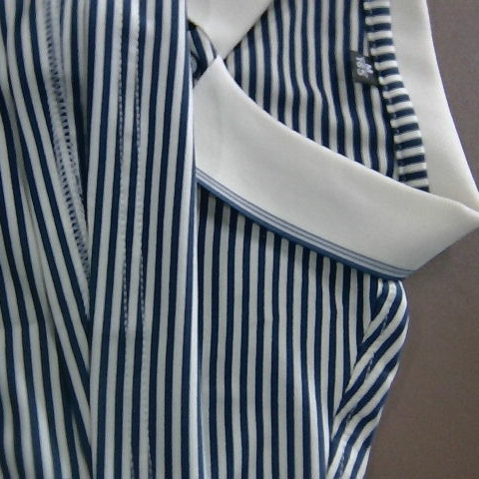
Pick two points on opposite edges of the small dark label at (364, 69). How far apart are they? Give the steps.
True size: about 1.3 cm
Edges: (363, 54), (365, 83)
Apparent size = sqrt((365 - 363)^2 + (83 - 54)^2) = 29 px
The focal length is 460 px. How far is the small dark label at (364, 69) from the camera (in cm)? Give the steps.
Distance = focal length * true size / apparent size = 460 * 1.3 / 29 = 20.6 cm
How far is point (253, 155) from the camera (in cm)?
19.1
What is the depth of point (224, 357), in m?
0.184
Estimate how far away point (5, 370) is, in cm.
17.3
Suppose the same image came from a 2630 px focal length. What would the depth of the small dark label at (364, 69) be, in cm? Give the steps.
Distance = focal length * true size / apparent size = 2630 * 1.3 / 29 = 117.9 cm
